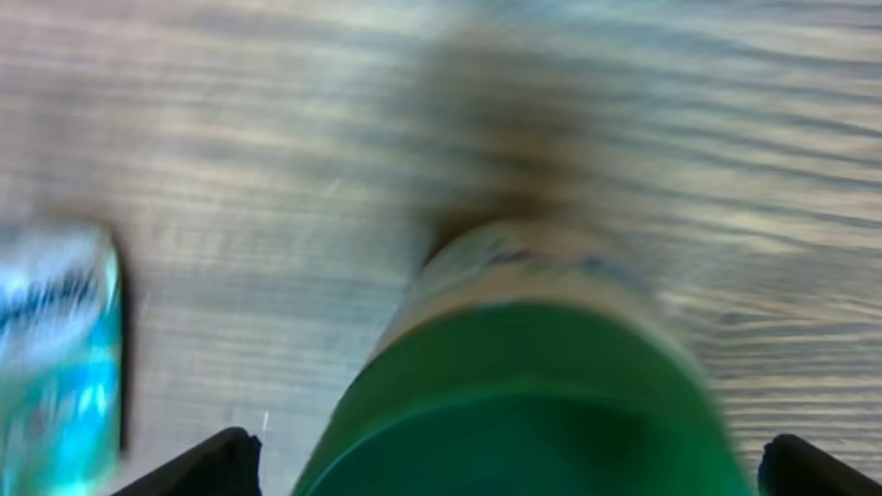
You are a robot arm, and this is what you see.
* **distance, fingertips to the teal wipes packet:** 113 mm
